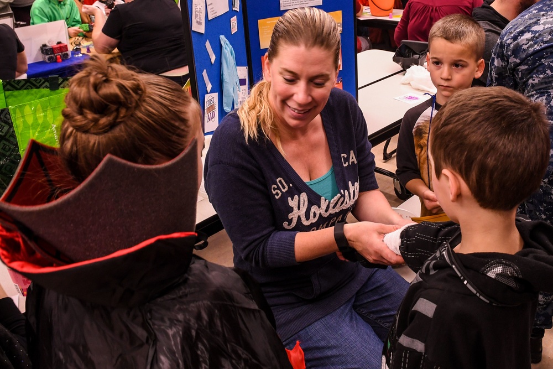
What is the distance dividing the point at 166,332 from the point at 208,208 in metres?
1.34

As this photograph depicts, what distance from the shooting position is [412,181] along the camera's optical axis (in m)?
2.06

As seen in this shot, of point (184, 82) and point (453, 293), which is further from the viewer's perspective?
point (184, 82)

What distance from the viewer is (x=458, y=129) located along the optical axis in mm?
1036

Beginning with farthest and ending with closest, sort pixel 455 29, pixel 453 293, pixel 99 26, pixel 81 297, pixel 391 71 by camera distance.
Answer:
pixel 99 26 > pixel 391 71 > pixel 455 29 > pixel 453 293 > pixel 81 297

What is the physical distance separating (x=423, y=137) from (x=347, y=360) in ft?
3.51

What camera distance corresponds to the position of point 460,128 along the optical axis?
103cm

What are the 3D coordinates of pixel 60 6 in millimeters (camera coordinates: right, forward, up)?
(-2435, 5262, 2008)

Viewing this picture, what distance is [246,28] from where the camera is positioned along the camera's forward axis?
8.06 ft

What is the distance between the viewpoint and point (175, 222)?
87 cm

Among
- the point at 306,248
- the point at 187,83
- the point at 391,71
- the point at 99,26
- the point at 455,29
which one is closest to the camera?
the point at 306,248

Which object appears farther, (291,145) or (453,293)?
(291,145)

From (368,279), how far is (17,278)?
1.17 metres

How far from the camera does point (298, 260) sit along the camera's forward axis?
144 centimetres

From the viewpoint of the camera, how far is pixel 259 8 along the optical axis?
244 centimetres

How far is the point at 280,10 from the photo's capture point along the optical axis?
249cm

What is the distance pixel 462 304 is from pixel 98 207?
754 millimetres

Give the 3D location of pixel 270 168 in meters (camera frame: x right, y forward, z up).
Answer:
(-0.02, 1.46, 0.05)

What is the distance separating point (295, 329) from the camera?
1469mm

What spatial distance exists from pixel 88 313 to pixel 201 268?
0.23m

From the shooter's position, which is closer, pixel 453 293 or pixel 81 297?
pixel 81 297

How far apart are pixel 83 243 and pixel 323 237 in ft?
2.65

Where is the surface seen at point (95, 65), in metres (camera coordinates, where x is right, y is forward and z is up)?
(-0.36, 0.92, 0.23)
